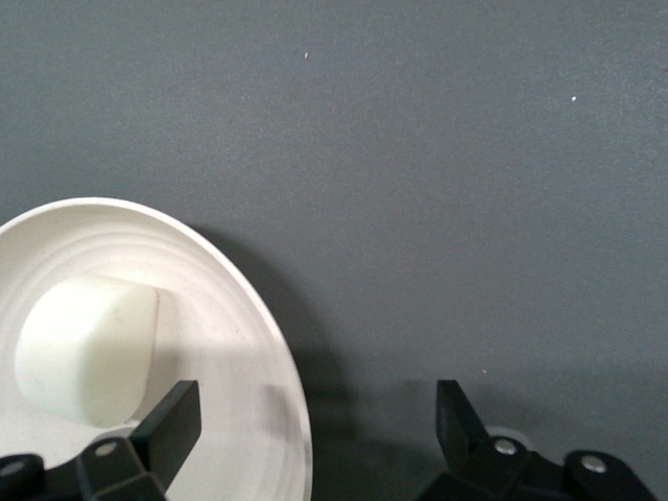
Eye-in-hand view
Please compute the straight-line distance between the plate seen at x=245, y=287 and the spot seen at x=89, y=350. Roughly is fine. -> 61 mm.
Depth difference? the spot at pixel x=156, y=152 vs. the plate seen at x=245, y=287. Roughly is fine. -> 37 mm.
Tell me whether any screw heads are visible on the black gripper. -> Yes, there are silver screw heads on the black gripper.
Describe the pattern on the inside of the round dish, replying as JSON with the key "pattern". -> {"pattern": "concentric rings"}
In this picture, how far from the camera is the spot seen at x=89, y=350? Roughly is fine. -> 147 mm.
What's nearer the camera in this picture, the spot at pixel x=463, y=469 or the spot at pixel x=394, y=254? -> The spot at pixel x=463, y=469.
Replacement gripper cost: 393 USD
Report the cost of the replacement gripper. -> The replacement gripper costs 393 USD.
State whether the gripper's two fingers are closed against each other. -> No, the two fingers are wide apart.
